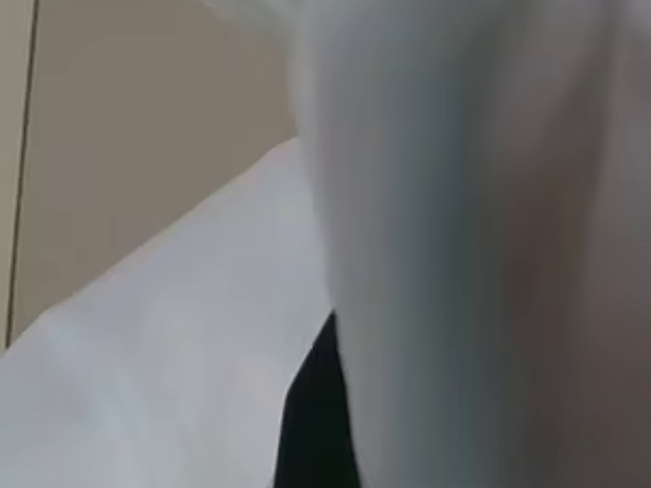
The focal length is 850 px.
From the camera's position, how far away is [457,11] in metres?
0.107

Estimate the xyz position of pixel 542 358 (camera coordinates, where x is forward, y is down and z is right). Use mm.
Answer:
(80, 11, 21)

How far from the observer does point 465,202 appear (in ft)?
0.297

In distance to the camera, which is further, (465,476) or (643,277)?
(643,277)

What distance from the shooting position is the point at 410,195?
93mm

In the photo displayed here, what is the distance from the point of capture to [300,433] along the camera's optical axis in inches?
3.35

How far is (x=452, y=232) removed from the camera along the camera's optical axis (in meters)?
0.089

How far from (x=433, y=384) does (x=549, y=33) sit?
5.7 centimetres

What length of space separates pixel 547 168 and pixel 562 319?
20 millimetres

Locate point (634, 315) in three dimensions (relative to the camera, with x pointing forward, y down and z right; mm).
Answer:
(95, 8, 35)

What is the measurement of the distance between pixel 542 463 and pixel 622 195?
4.4cm

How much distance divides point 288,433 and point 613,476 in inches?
1.22

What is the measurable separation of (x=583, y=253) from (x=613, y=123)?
2.7 centimetres

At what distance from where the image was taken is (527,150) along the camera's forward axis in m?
0.096

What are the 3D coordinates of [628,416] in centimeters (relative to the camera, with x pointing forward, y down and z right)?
(8.3, 1.7, 3.0)

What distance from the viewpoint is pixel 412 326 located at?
8.5 centimetres

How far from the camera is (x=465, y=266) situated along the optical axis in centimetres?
8.6

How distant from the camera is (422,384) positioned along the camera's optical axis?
81mm

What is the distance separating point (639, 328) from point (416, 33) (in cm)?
4.4
